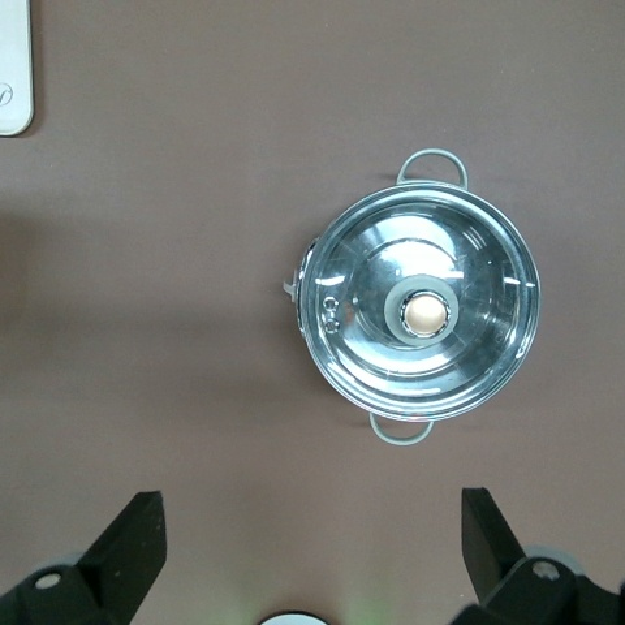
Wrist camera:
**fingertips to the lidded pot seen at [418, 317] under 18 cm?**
no

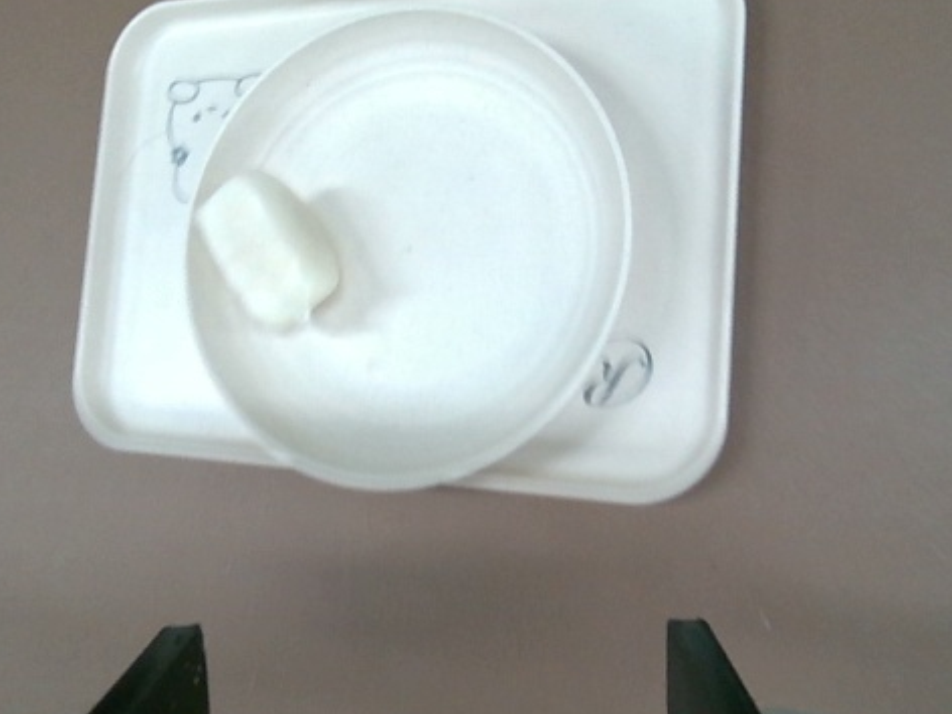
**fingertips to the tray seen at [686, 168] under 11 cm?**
no

